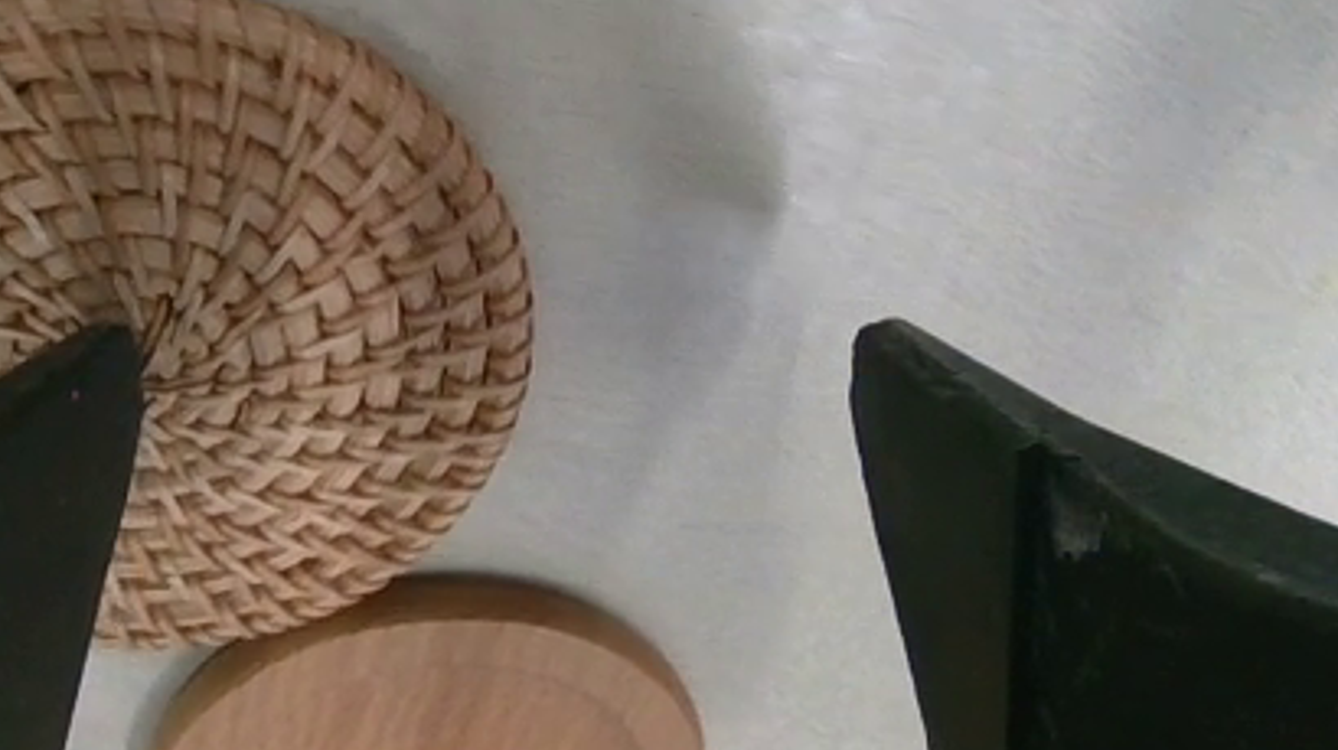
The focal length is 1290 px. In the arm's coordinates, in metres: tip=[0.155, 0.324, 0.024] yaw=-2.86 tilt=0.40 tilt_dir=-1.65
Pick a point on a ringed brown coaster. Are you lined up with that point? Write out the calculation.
Ringed brown coaster: at (8, 167)
Where the gripper would land: (483, 299)
Gap right in the image ~ -0.052 m
Gap up in the image ~ 0.022 m
Image right, in the arm's axes = (cos(yaw), sin(yaw)) = (cos(-2.86), sin(-2.86)) = (-0.961, -0.278)
Image up, in the arm's axes = (-sin(yaw), cos(yaw)) = (0.278, -0.961)
Move = gap right * image right + gap up * image up = -0.052 * (-0.961, -0.278) + 0.022 * (0.278, -0.961) = (0.056, -0.007) m
Goal = tip + move = (0.155, 0.324) + (0.056, -0.007) = (0.211, 0.317) m
Distance to move = sqrt(0.056**2 + (-0.007)**2) = 0.056 m
Lined up (within 0.02 m)? 0.056 >= 0.02, so no
